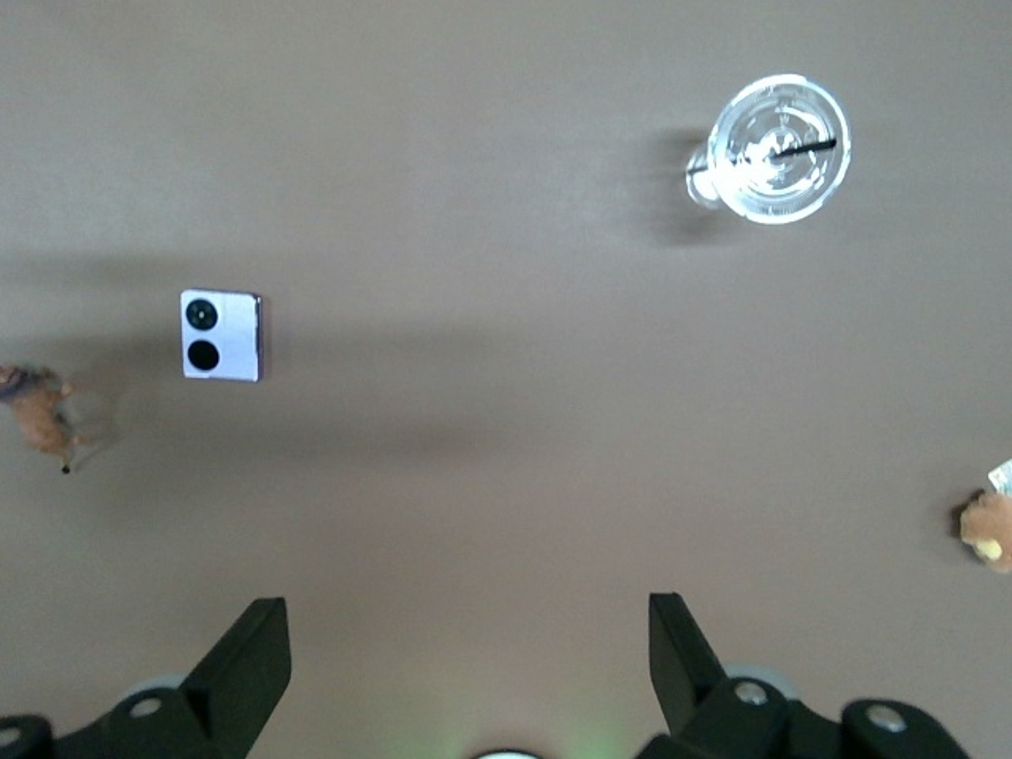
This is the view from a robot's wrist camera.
**Quick check: width of the phone @ column 222, row 334?**
approx. 0.081 m

**Between the lion @ column 35, row 408 and the phone @ column 222, row 334, how far is it?**
approx. 0.198 m

